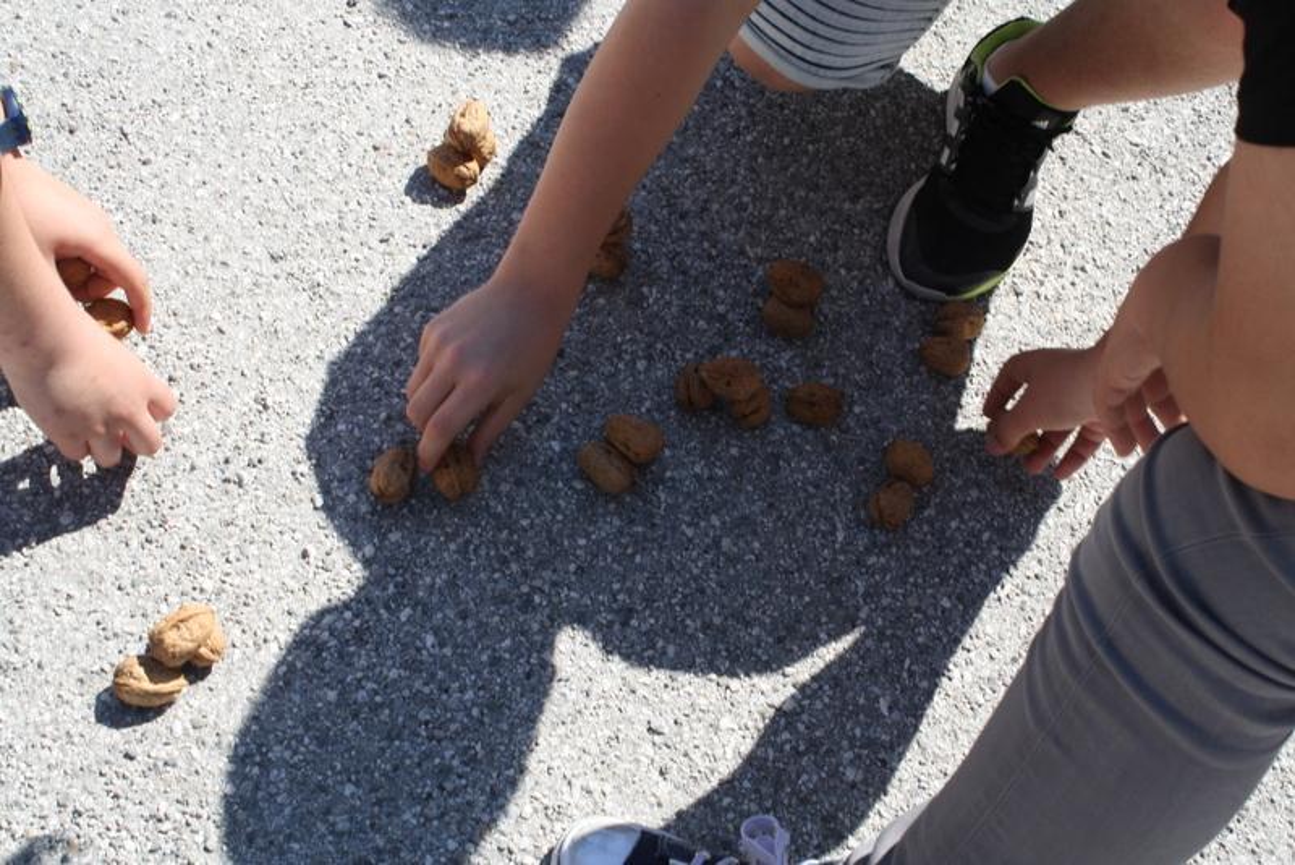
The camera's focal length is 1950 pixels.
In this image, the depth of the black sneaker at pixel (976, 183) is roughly 1.3 meters.
